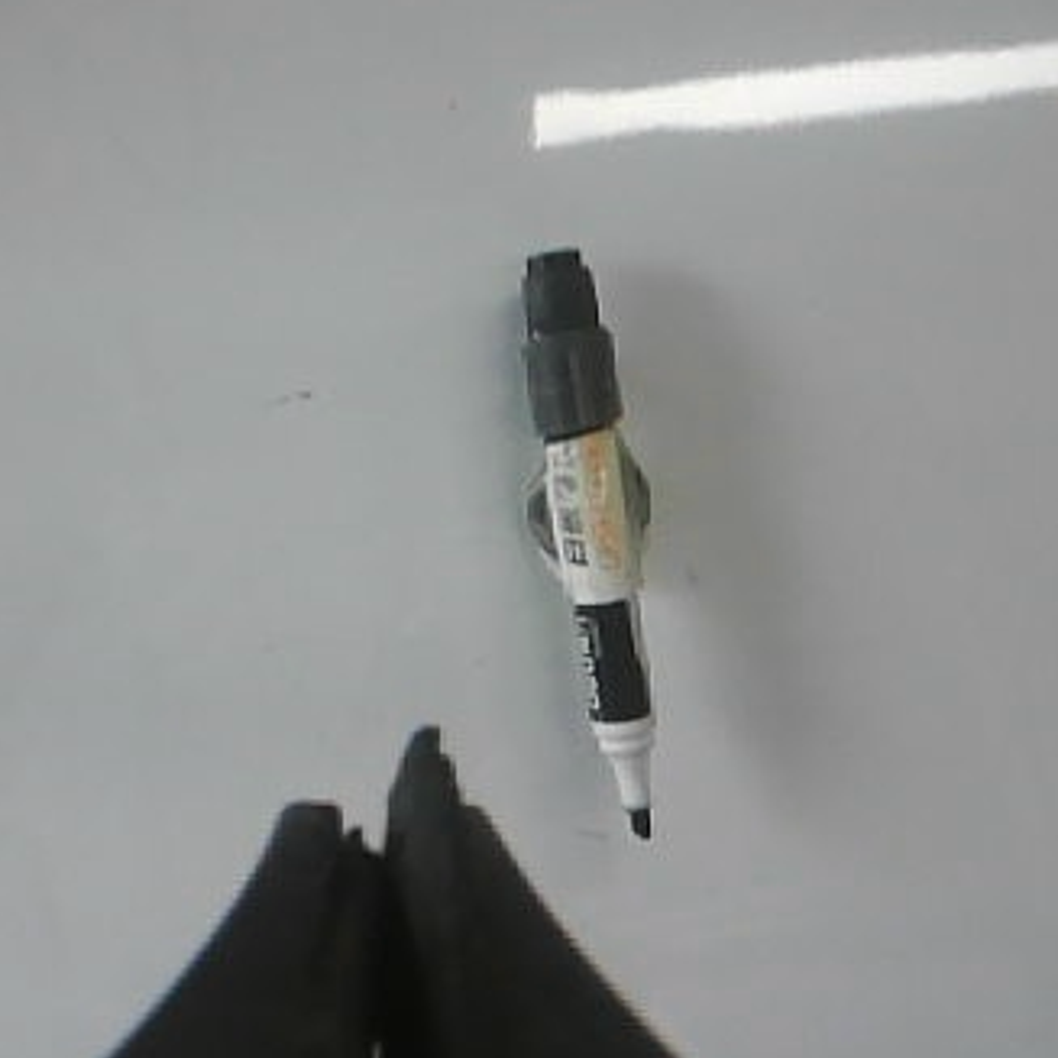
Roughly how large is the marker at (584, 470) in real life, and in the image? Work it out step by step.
Actual span ≈ 13.6 cm
Opposite edges: (554, 254), (637, 837)
Span in the image = √((637 − 554)² + (837 − 254)²) = 589 px
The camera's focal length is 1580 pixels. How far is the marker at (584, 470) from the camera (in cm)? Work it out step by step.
Distance from the camera = focal length × actual span / span in the image = 1580 × 13.6 / 589 = 36.5 cm
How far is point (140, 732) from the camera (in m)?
0.393
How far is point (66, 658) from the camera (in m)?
0.389
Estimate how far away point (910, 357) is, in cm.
36.9
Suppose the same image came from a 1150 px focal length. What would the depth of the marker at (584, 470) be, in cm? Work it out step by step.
Distance from the camera = focal length × actual span / span in the image = 1150 × 13.6 / 589 = 26.6 cm
